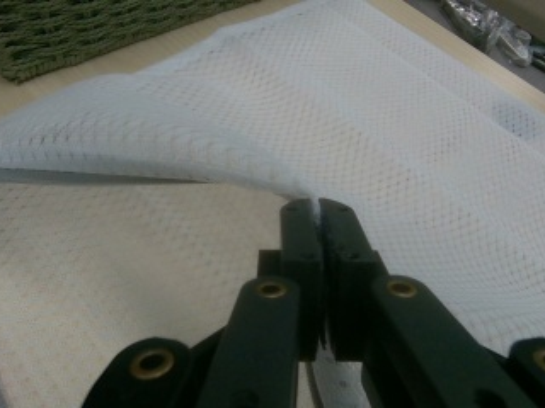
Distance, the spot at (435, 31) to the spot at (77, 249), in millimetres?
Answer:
About 417 mm
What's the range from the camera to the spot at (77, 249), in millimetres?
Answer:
About 188 mm
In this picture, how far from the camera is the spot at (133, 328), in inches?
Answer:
About 6.8 in
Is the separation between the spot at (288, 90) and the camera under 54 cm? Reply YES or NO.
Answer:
YES
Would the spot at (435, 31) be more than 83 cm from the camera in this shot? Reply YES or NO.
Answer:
NO
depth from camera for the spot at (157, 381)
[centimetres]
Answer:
About 5.2 cm
